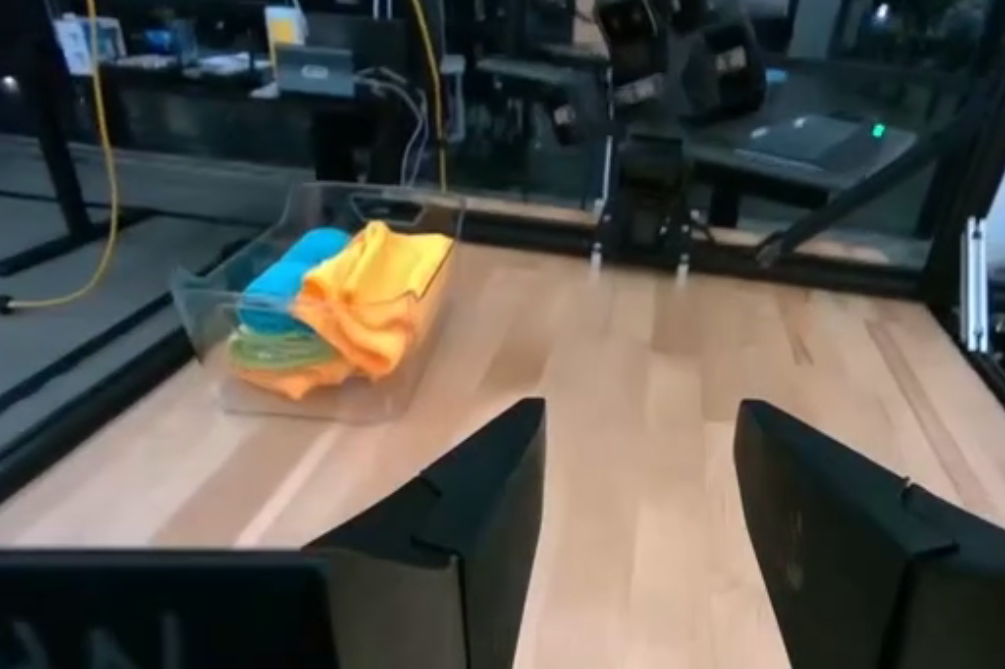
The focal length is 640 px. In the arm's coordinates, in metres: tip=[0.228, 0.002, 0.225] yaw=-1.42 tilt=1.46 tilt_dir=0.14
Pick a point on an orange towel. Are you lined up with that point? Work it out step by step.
Orange towel: pixel (368, 299)
Going straight down, the gripper lands: below the image
Error right in the image ≈ -0.169 m
Error up in the image ≈ 0.360 m
Image right, in the arm's axes = (cos(yaw), sin(yaw)) = (cos(-1.42), sin(-1.42)) = (0.150, -0.989)
Image up, in the arm's axes = (-sin(yaw), cos(yaw)) = (0.989, 0.150)
Move = error right × image right + error up × image up = -0.169 × (0.150, -0.989) + 0.360 × (0.989, 0.150) = (0.331, 0.221) m
Goal = tip + move = (0.228, 0.002) + (0.331, 0.221) = (0.559, 0.223) m
Distance to move = √(0.331² + 0.221²) = 0.398 m
Lined up (within 0.02 m)? 0.398 ≥ 0.02, so no
